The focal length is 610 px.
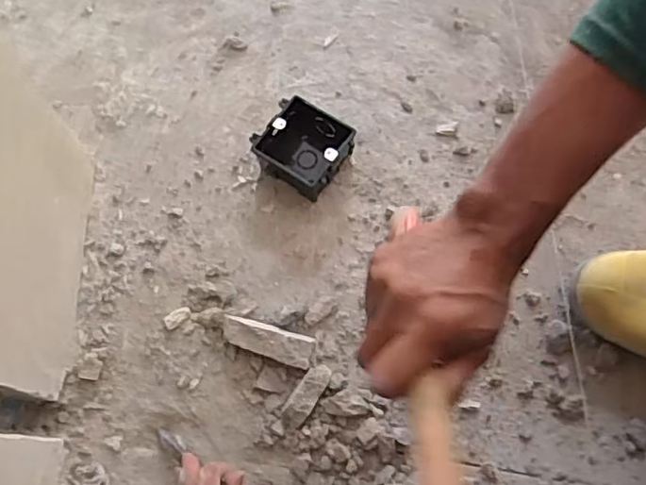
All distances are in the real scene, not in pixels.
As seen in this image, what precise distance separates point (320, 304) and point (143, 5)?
16.81 inches

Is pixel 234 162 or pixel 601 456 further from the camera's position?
pixel 234 162

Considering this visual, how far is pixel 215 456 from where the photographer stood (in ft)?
1.832

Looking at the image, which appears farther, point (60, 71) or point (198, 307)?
point (60, 71)

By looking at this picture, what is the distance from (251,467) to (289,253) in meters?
0.203

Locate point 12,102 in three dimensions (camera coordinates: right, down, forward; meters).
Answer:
(-0.237, -0.107, 0.466)

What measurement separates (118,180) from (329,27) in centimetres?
29.7

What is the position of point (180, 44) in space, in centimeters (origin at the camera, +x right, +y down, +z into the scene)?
(-16.5, -22.9, 70.8)

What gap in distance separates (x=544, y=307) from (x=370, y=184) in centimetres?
21.0

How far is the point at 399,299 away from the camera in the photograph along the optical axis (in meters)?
0.361

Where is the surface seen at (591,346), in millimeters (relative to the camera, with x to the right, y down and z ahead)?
(250, 97, 567)

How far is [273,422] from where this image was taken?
0.551m

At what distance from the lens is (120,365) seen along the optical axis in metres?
0.579

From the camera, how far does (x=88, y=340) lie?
58.0cm

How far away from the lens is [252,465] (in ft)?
1.792

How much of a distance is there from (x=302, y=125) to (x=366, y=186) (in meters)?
0.092

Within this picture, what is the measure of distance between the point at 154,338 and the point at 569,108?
417mm

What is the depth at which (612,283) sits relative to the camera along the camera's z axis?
1.801 feet

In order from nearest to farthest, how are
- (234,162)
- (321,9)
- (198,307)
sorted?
1. (198,307)
2. (234,162)
3. (321,9)

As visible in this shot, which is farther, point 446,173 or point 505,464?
point 446,173

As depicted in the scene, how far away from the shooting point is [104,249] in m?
0.613

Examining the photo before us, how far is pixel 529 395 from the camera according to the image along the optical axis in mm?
560

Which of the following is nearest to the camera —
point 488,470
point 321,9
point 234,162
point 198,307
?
point 488,470
